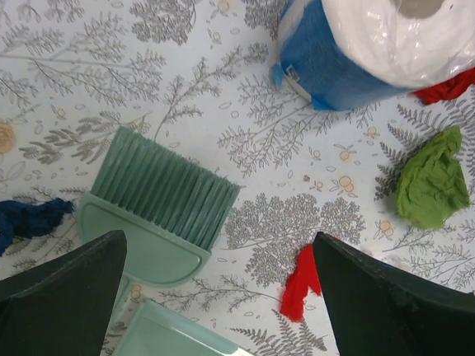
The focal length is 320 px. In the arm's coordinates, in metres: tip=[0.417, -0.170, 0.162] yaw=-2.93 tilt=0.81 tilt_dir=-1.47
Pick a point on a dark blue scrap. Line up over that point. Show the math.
Dark blue scrap: at (17, 218)
Going straight down, the gripper lands at: (203, 209)
Error right in the image ≈ -0.149 m
Error up in the image ≈ -0.005 m
Image right, in the arm's axes = (cos(yaw), sin(yaw)) = (cos(-2.93), sin(-2.93)) = (-0.978, -0.210)
Image up, in the arm's axes = (-sin(yaw), cos(yaw)) = (0.210, -0.978)
Move = error right × image right + error up × image up = -0.149 × (-0.978, -0.210) + (-0.005) × (0.210, -0.978) = (0.145, 0.036) m
Target = tip + move = (0.417, -0.170) + (0.145, 0.036) = (0.562, -0.134) m
Distance to move = √(0.145² + 0.036²) = 0.149 m
Lined up before the move (within 0.02 m)? 0.149 ≥ 0.02, so no
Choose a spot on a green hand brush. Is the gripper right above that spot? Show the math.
Green hand brush: at (171, 205)
Going straight down, the gripper lands at: (203, 209)
Error right in the image ≈ -0.028 m
Error up in the image ≈ 0.004 m
Image right, in the arm's axes = (cos(yaw), sin(yaw)) = (cos(-2.93), sin(-2.93)) = (-0.978, -0.210)
Image up, in the arm's axes = (-sin(yaw), cos(yaw)) = (0.210, -0.978)
Move = error right × image right + error up × image up = -0.028 × (-0.978, -0.210) + 0.004 × (0.210, -0.978) = (0.028, 0.002) m
Target = tip + move = (0.417, -0.170) + (0.028, 0.002) = (0.445, -0.168) m
Distance to move = √(0.028² + 0.002²) = 0.028 m
Lined up (within 0.02 m)? 0.028 ≥ 0.02, so no
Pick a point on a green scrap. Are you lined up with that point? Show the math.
Green scrap: at (433, 193)
Going straight down, the gripper lands at: (203, 209)
Error right in the image ≈ 0.211 m
Error up in the image ≈ 0.015 m
Image right, in the arm's axes = (cos(yaw), sin(yaw)) = (cos(-2.93), sin(-2.93)) = (-0.978, -0.210)
Image up, in the arm's axes = (-sin(yaw), cos(yaw)) = (0.210, -0.978)
Move = error right × image right + error up × image up = 0.211 × (-0.978, -0.210) + 0.015 × (0.210, -0.978) = (-0.203, -0.059) m
Target = tip + move = (0.417, -0.170) + (-0.203, -0.059) = (0.214, -0.229) m
Distance to move = √((-0.203)² + (-0.059)²) = 0.211 m
Lined up (within 0.02 m)? 0.211 ≥ 0.02, so no
